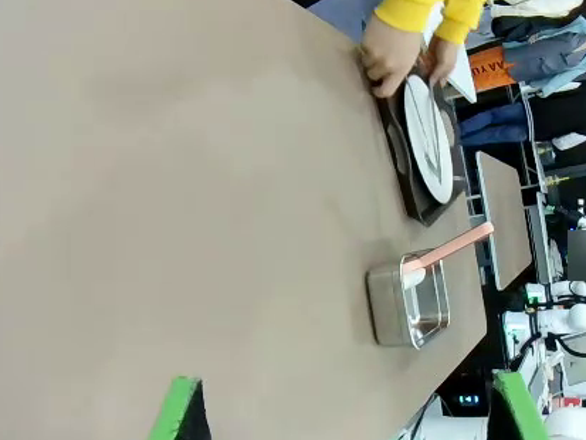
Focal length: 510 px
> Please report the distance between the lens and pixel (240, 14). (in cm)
Roughly 52.7 centimetres.
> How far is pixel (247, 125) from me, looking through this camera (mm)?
Roughly 506 millimetres.
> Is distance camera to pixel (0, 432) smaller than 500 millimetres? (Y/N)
Y.
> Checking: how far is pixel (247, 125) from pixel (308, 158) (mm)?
Roughly 113 millimetres.
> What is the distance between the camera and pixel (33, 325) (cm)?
Roughly 28.1 centimetres.
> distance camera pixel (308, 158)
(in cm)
Roughly 59.7 centimetres.
